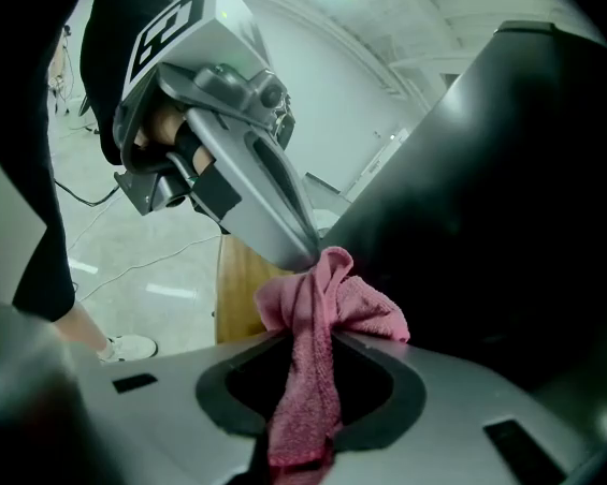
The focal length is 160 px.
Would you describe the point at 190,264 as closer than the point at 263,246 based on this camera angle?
No

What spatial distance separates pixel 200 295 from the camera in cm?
92.3

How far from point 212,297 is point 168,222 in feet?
2.422

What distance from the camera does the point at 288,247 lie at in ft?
0.350

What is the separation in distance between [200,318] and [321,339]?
1053 mm

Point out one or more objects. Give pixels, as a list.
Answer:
- pink cloth (313, 336)

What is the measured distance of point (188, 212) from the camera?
4.197 ft

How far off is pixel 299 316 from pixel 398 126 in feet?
13.553

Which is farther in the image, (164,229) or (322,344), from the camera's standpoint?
(164,229)

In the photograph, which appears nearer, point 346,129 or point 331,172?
point 346,129

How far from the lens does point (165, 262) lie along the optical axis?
0.924 meters

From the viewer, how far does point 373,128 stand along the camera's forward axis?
8.962 feet

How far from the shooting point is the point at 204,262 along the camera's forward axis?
109.2 cm

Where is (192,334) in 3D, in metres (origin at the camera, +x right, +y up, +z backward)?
(-0.644, -0.517, -0.751)

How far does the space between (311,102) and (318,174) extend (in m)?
1.375

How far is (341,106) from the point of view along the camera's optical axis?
2.414 metres

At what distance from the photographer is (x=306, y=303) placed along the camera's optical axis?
0.104m

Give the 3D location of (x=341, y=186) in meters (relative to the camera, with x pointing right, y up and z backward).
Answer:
(0.843, 1.289, -3.539)
